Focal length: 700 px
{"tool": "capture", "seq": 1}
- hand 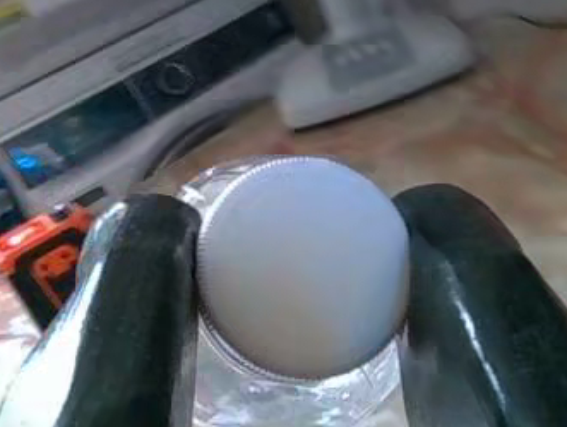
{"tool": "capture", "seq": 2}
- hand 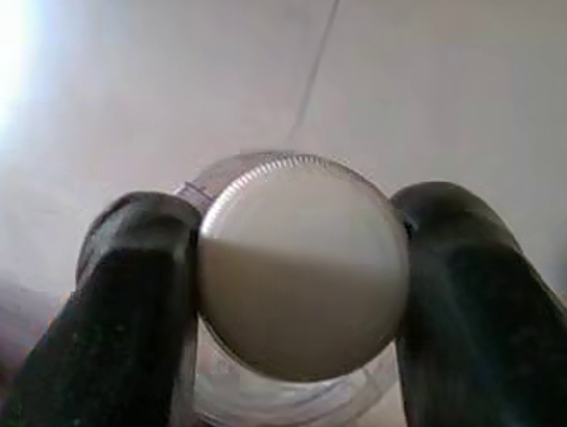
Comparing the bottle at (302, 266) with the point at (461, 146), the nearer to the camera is the bottle at (302, 266).
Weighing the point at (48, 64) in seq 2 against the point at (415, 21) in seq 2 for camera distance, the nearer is the point at (415, 21) in seq 2.
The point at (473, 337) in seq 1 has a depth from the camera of 7.2 centimeters.
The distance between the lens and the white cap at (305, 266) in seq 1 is 8.9 centimeters.
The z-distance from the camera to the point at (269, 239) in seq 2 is 8.6 centimeters.
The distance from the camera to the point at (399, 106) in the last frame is 63.9 centimeters.
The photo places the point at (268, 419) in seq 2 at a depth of 11.7 centimeters.
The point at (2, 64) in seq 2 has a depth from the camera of 75.0 centimeters.
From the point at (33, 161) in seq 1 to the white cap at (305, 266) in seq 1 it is 101.0 centimeters.
